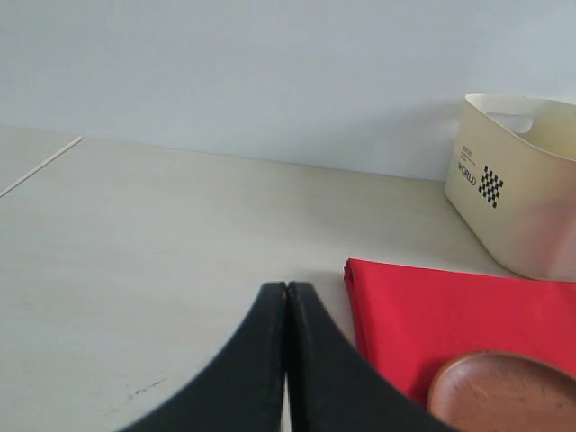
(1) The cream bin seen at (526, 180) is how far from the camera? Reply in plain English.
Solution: The range from the camera to the cream bin seen at (526, 180) is 42.7 centimetres.
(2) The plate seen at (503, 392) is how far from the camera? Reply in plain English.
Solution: The range from the camera to the plate seen at (503, 392) is 30.7 centimetres.
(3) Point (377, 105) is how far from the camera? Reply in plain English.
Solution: The range from the camera to point (377, 105) is 60.6 centimetres.
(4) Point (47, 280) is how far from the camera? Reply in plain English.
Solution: The range from the camera to point (47, 280) is 38.7 centimetres.
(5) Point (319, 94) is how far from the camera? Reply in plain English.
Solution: The range from the camera to point (319, 94) is 60.5 centimetres.
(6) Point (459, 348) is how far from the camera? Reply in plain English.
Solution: The range from the camera to point (459, 348) is 33.7 centimetres.
